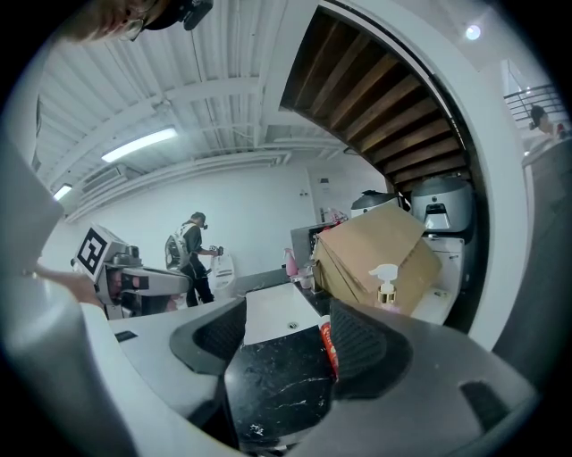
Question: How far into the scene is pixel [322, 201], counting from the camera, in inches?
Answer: Approx. 121.2 inches.

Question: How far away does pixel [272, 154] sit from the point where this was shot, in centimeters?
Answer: Approx. 231.7 centimeters.

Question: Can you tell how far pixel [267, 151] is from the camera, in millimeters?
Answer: Approx. 2268 millimeters.

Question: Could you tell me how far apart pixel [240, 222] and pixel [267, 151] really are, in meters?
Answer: Approx. 1.449 meters.

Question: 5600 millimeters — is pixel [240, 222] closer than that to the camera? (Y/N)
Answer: Y.

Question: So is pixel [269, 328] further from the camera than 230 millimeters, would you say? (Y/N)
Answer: Y.

